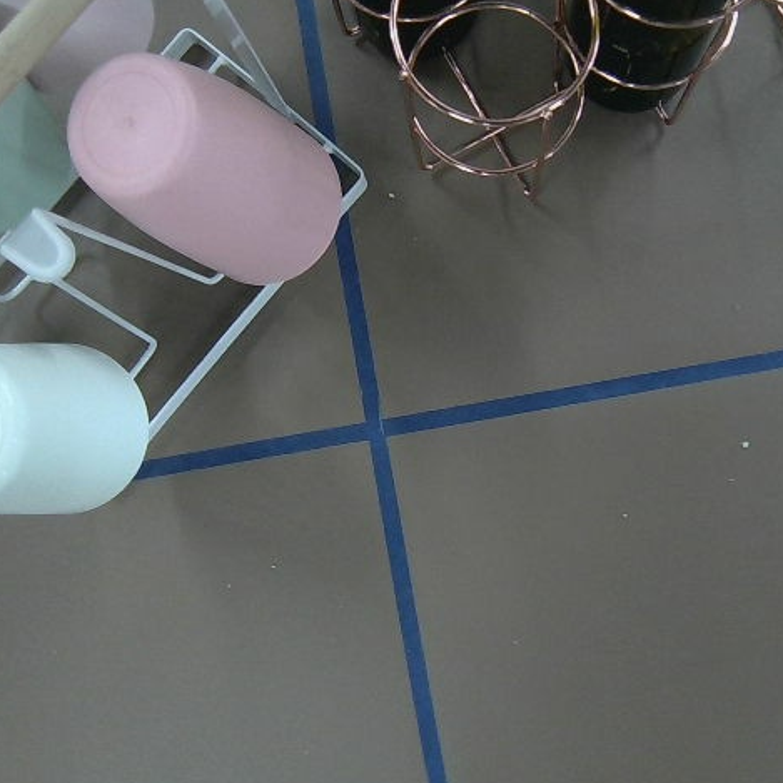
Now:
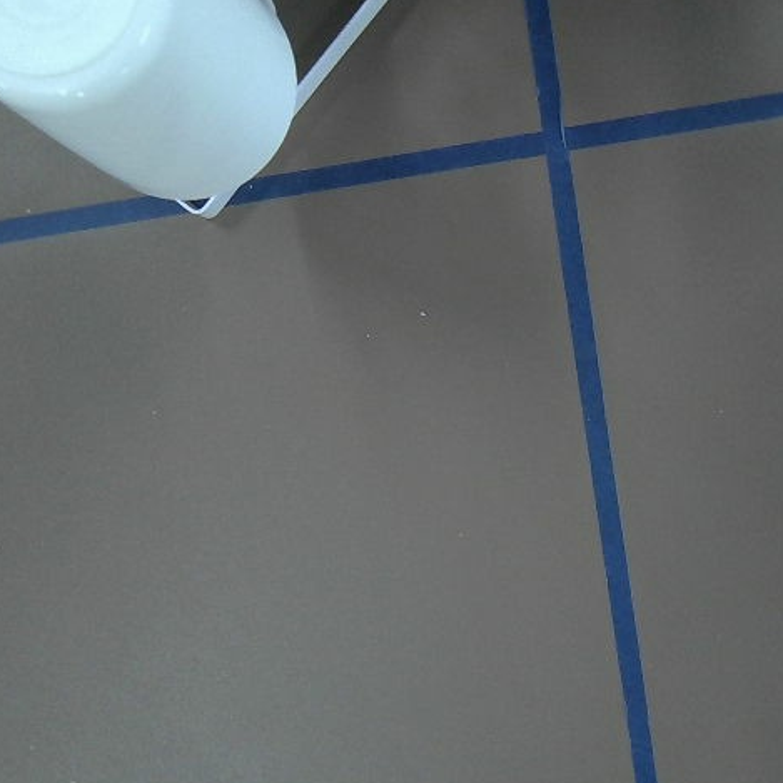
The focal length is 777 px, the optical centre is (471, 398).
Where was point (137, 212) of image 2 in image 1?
hidden
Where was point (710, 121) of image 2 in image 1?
[494, 412]
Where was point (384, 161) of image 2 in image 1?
[243, 447]
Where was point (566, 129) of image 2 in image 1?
[384, 420]
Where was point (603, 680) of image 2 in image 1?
out of view
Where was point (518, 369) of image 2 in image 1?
[350, 610]
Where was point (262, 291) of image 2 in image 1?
[144, 550]
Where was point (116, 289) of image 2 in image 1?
[26, 551]
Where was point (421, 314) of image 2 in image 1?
[271, 567]
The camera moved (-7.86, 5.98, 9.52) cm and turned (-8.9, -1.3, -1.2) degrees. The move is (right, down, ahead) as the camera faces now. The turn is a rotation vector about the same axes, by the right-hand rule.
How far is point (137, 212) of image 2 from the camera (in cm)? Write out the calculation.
Same point in image 1: hidden, so can't triangulate
Depth ≈ 33.7 cm
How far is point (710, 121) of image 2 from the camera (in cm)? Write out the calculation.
Same point in image 1: (494, 412)
Lens distortion: small
Without the rotation = (494, 412) rotated by (8.9, 1.3, 1.2) degrees = (513, 291)
Disparity in x = 513 − 710 = -197 px
Pixels from centre = 513 − 471 = 42 px
Depth = (focal length × move right − pixels from centre × move ahead) ÷ disparity = (777 × (-7.86) − 42 × 9.52) ÷ (-197) = (-6107.22 − 399.84) ÷ (-197) = -6507.06 ÷ (-197) = 33.0 cm
